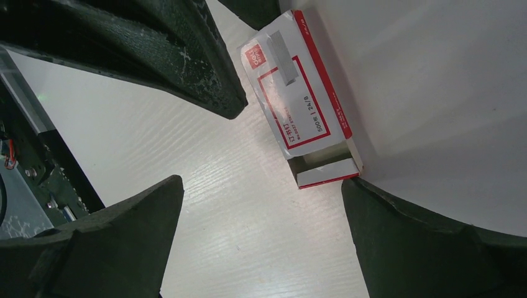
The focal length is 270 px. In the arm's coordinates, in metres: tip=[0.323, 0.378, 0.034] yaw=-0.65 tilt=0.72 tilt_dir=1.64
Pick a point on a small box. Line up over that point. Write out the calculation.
Small box: at (304, 112)
Spot straight below the gripper: (282, 164)
Error right in the picture ≈ 0.017 m
Error up in the picture ≈ 0.038 m
Picture right, in the arm's axes = (cos(yaw), sin(yaw)) = (cos(-0.65), sin(-0.65)) = (0.796, -0.605)
Picture up, in the arm's axes = (-sin(yaw), cos(yaw)) = (0.605, 0.796)
Move = error right · picture right + error up · picture up = 0.017 · (0.796, -0.605) + 0.038 · (0.605, 0.796) = (0.037, 0.020) m
New position = tip + move = (0.323, 0.378) + (0.037, 0.020) = (0.360, 0.398) m
Length of the move = √(0.037² + 0.020²) = 0.042 m
Lined up to begin with (within 0.02 m)? 0.042 ≥ 0.02, so no
